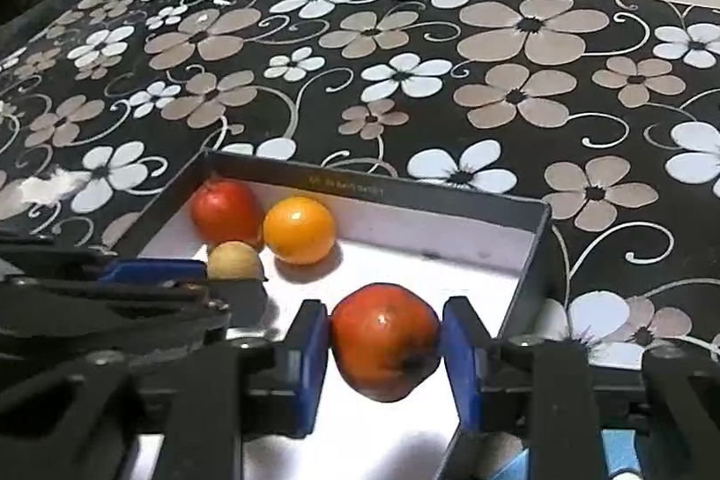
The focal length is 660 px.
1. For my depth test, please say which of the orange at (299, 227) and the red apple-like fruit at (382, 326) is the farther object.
the orange
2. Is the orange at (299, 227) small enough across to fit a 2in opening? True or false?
true
